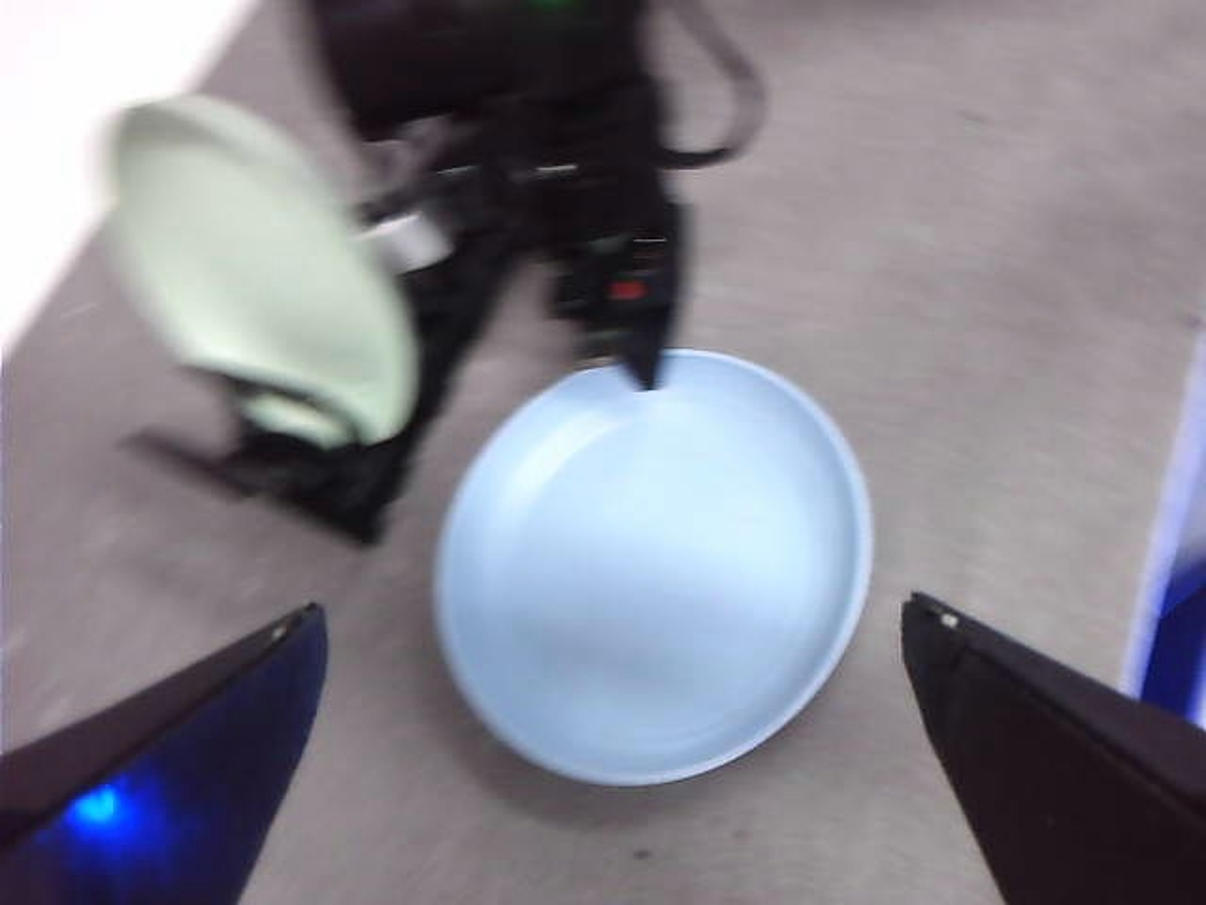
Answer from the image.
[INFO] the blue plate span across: 8.1 inches
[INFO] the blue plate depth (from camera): 16.1 inches
